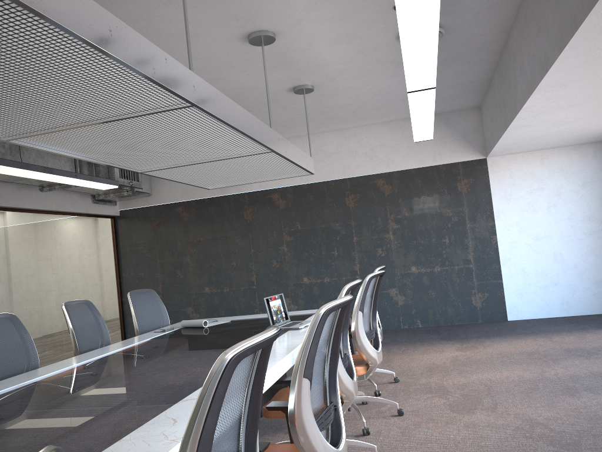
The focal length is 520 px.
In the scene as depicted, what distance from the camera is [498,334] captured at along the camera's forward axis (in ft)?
23.0

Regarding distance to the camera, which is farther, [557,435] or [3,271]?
[3,271]

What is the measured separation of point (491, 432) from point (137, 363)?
97.3 inches

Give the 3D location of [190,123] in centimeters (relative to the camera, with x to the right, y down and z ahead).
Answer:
(-75, -69, 353)

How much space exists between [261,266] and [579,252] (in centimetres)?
501

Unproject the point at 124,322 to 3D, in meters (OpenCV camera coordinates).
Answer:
(-3.23, 1.78, 9.57)

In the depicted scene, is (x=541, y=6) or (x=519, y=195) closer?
(x=541, y=6)

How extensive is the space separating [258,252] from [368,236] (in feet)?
6.27

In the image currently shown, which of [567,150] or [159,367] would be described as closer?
[159,367]

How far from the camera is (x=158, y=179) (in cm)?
949

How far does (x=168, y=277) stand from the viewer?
30.8 feet

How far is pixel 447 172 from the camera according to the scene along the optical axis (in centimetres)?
829

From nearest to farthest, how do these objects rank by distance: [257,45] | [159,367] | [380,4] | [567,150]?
[159,367] → [380,4] → [257,45] → [567,150]

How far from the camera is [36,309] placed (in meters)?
7.54

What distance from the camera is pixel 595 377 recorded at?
4.59 metres

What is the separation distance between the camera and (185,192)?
9357 mm

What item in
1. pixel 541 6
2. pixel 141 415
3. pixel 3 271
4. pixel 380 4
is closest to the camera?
pixel 141 415

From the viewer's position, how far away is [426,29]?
272 centimetres

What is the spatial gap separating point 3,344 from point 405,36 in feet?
11.5

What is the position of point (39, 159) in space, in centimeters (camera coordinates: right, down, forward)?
(-323, -82, 643)

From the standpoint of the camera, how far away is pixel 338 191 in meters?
8.70

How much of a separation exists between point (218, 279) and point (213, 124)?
5.85 m

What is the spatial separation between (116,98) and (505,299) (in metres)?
6.90
